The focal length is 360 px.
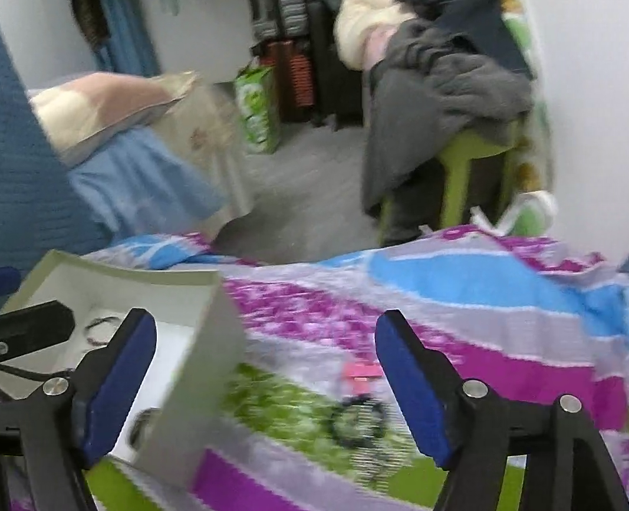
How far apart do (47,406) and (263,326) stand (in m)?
0.329

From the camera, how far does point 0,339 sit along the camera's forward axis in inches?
3.78

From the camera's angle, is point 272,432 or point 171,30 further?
point 171,30

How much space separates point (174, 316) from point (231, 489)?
200mm

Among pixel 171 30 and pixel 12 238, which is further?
pixel 171 30

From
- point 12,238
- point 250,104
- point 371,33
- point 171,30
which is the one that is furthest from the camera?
point 171,30

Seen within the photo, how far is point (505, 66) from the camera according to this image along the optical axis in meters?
0.676

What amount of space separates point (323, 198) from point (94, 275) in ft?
3.238

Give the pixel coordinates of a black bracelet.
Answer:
[359, 421]

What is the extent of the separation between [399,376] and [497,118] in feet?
2.061

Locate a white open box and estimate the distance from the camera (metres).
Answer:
[204,326], 0.269 metres

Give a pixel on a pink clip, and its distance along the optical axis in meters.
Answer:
[361, 369], 0.336 meters

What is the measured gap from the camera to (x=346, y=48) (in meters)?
1.105

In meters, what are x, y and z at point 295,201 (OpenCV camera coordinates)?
(-0.068, -0.192, 1.277)

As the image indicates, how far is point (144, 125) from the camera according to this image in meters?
0.585

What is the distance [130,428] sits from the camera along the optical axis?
0.301 m

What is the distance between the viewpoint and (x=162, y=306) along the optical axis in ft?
1.192

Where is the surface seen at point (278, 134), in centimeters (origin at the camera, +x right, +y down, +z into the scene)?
(-15.8, -55.5, 159.1)

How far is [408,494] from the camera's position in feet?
0.825

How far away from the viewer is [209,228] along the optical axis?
88.6cm
